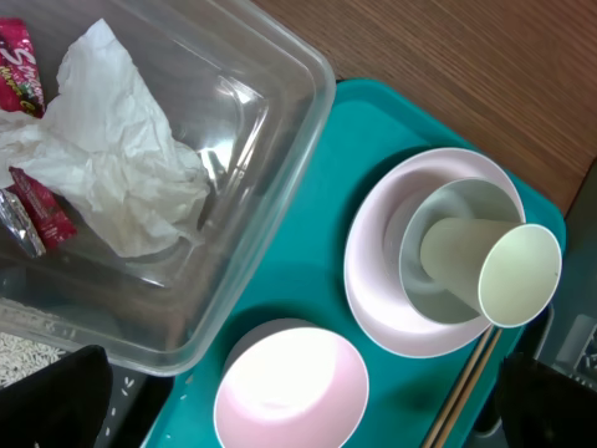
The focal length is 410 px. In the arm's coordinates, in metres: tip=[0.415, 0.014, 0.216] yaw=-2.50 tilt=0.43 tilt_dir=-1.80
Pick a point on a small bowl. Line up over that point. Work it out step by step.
Small bowl: at (292, 393)
Where the gripper would land: (206, 218)
Gap right in the image ≈ 0.065 m
Gap up in the image ≈ -0.151 m
Image right, in the arm's axes = (cos(yaw), sin(yaw)) = (cos(-2.50), sin(-2.50)) = (-0.801, -0.598)
Image up, in the arm's axes = (-sin(yaw), cos(yaw)) = (0.598, -0.801)
Move = gap right * image right + gap up * image up = 0.065 * (-0.801, -0.598) + (-0.151) * (0.598, -0.801) = (-0.142, 0.082) m
Target = tip + move = (0.415, 0.014) + (-0.142, 0.082) = (0.273, 0.096) m
Length of the move = sqrt((-0.142)^2 + 0.082^2) = 0.164 m
Lined up already (within 0.02 m)? 0.164 >= 0.02, so no
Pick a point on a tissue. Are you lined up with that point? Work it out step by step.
Tissue: at (101, 151)
Where the gripper would land: (206, 218)
Gap right in the image ≈ -0.063 m
Gap up in the image ≈ 0.049 m
Image right, in the arm's axes = (cos(yaw), sin(yaw)) = (cos(-2.50), sin(-2.50)) = (-0.801, -0.598)
Image up, in the arm's axes = (-sin(yaw), cos(yaw)) = (0.598, -0.801)
Move = gap right * image right + gap up * image up = -0.063 * (-0.801, -0.598) + 0.049 * (0.598, -0.801) = (0.080, -0.002) m
Target = tip + move = (0.415, 0.014) + (0.080, -0.002) = (0.495, 0.012) m
Length of the move = sqrt(0.080^2 + (-0.002)^2) = 0.080 m
Lined up (within 0.02 m)? 0.080 >= 0.02, so no
